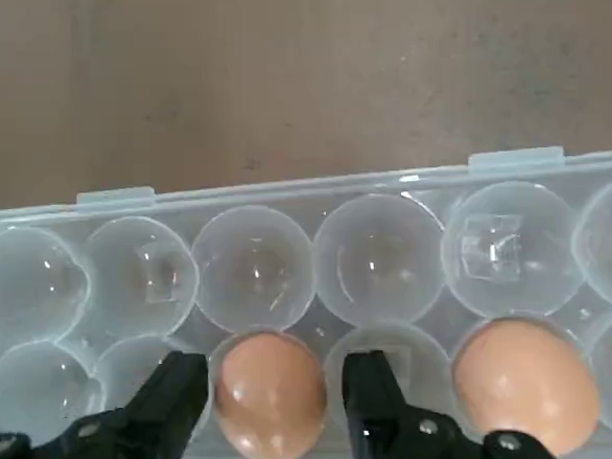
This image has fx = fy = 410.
### how about the surface at [119, 261], is it farther than 380 millimetres from the camera
no

### Under 430 millimetres from the camera, the surface at [28, 307]?
yes

### Estimate the real-world distance between the surface at [590, 215] and the surface at [449, 324]. Measure in millimetres. Reply in plain English.
Estimated: 64 millimetres.

### Tell me if the surface at [449, 324] is nearer to the camera than 80 millimetres.
no

